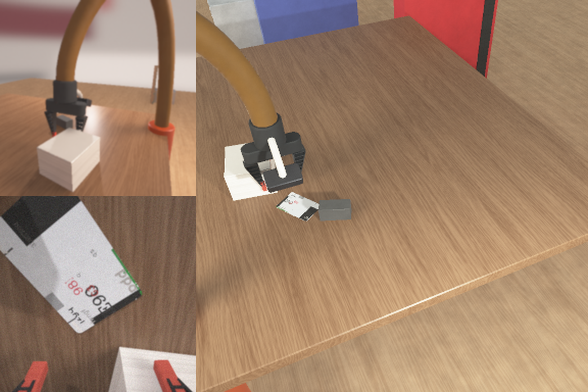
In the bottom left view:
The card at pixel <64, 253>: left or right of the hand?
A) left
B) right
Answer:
A
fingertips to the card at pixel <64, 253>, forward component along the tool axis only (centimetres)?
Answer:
1.4 centimetres
